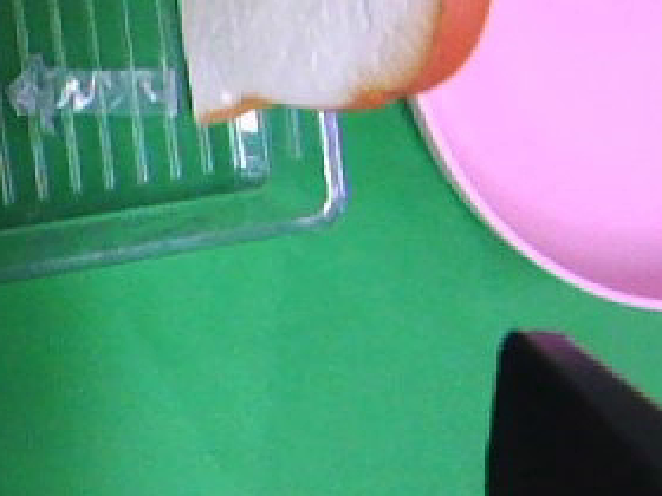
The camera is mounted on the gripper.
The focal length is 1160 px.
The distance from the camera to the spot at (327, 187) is 35.2cm.
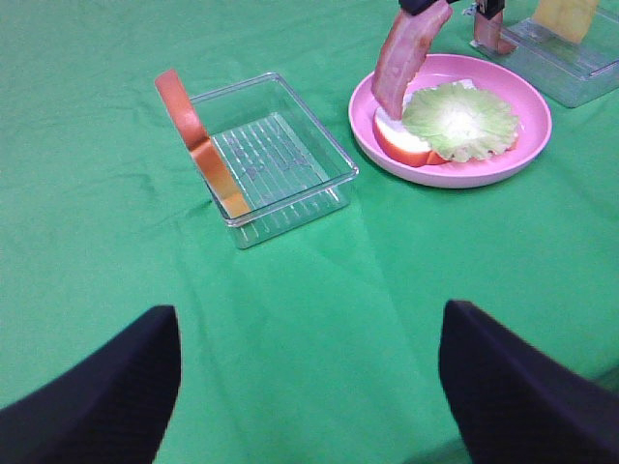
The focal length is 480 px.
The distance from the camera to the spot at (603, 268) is 41.3cm.
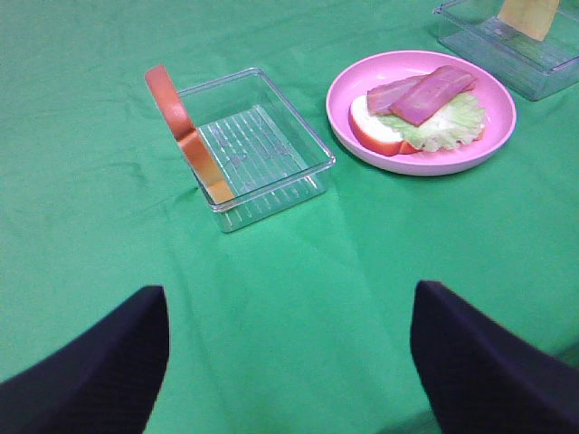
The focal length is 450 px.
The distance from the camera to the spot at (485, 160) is 49.2cm.
